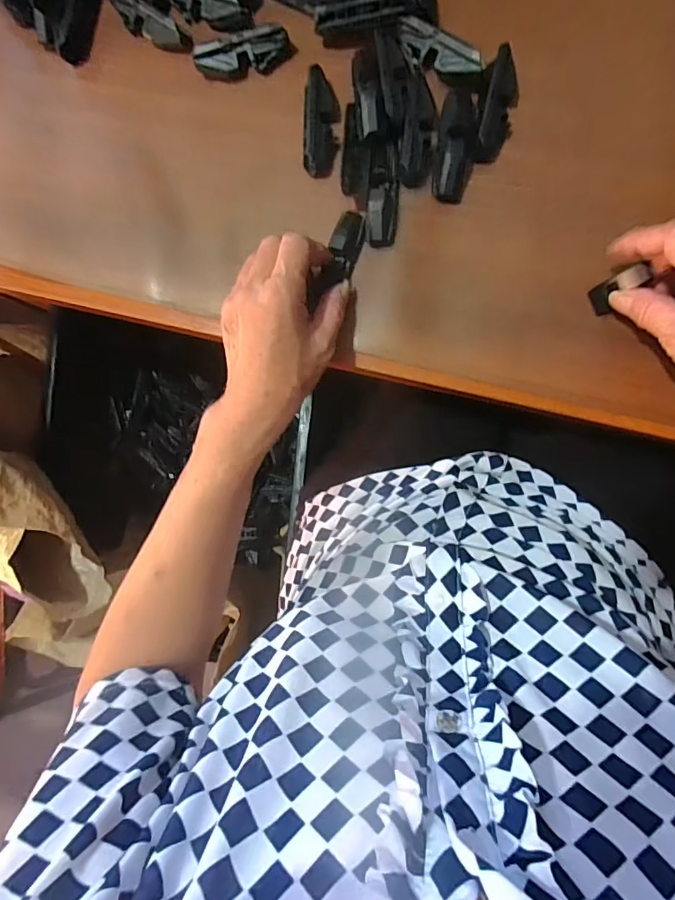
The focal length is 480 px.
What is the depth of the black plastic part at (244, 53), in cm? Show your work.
Opposite edges: (197, 70), (291, 41)
Real size ≈ 7.5 cm
Size in the image = √((291 - 197)² + (70 - 41)²) = 98 px
Depth = focal length · real size / size in the image = 480 · 7.5 / 98 = 36.7 cm
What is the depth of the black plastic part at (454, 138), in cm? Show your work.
Opposite edges: (463, 88), (448, 204)
Real size ≈ 8.3 cm
Size in the image = √((463 - 448)² + (204 - 88)²) = 117 px
Depth = focal length · real size / size in the image = 480 · 8.3 / 117 = 34.1 cm
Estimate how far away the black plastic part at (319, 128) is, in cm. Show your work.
Opposite edges: (319, 65), (316, 179)
Real size ≈ 8.6 cm
Size in the image = √((319 - 316)² + (179 - 65)²) = 114 px
Depth = focal length · real size / size in the image = 480 · 8.6 / 114 = 36.2 cm
